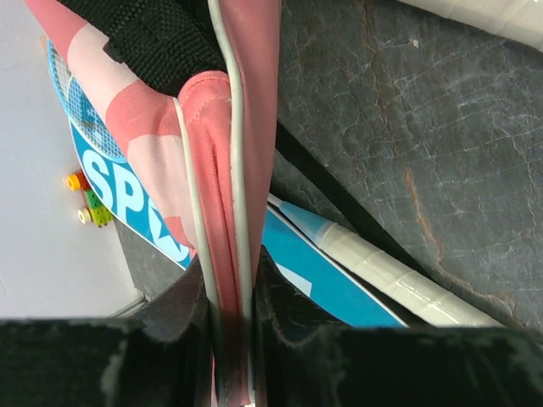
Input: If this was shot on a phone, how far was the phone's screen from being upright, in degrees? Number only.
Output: 42
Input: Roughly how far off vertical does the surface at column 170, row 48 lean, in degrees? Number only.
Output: 50
